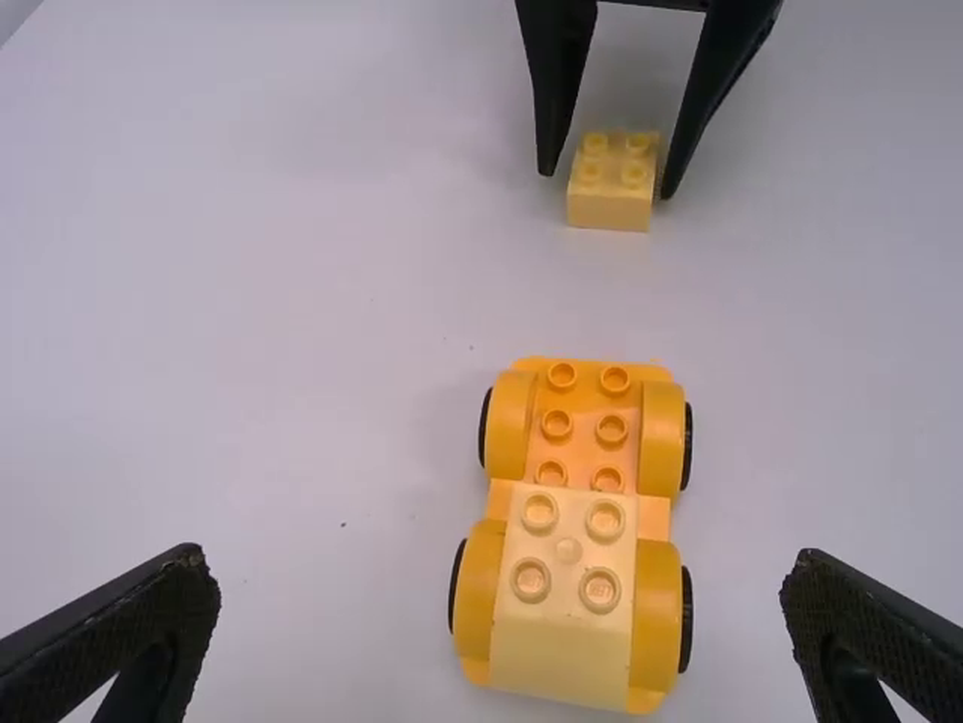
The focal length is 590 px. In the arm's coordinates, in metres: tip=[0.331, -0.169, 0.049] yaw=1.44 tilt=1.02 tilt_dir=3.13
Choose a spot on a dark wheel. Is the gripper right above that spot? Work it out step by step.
Dark wheel: at (686, 579)
Spot straight below the gripper: (536, 621)
Gap right in the image ~ 0.036 m
Gap up in the image ~ 0.011 m
Image right, in the arm's axes = (cos(yaw), sin(yaw)) = (cos(1.44), sin(1.44)) = (0.130, 0.991)
Image up, in the arm's axes = (-sin(yaw), cos(yaw)) = (-0.991, 0.130)
Move = gap right * image right + gap up * image up = 0.036 * (0.130, 0.991) + 0.011 * (-0.991, 0.130) = (-0.006, 0.037) m
Goal = tip + move = (0.331, -0.169) + (-0.006, 0.037) = (0.325, -0.132) m
Distance to move = sqrt((-0.006)**2 + 0.037**2) = 0.037 m
Lined up (within 0.02 m)? 0.037 >= 0.02, so no
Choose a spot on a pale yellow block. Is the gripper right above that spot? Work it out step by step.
Pale yellow block: at (610, 195)
Spot straight below the gripper: (536, 621)
Gap right in the image ~ 0.032 m
Gap up in the image ~ 0.149 m
Image right, in the arm's axes = (cos(yaw), sin(yaw)) = (cos(1.44), sin(1.44)) = (0.130, 0.991)
Image up, in the arm's axes = (-sin(yaw), cos(yaw)) = (-0.991, 0.130)
Move = gap right * image right + gap up * image up = 0.032 * (0.130, 0.991) + 0.149 * (-0.991, 0.130) = (-0.143, 0.051) m
Goal = tip + move = (0.331, -0.169) + (-0.143, 0.051) = (0.188, -0.118) m
Distance to move = sqrt((-0.143)**2 + 0.051**2) = 0.152 m
Lined up (within 0.02 m)? 0.152 >= 0.02, so no
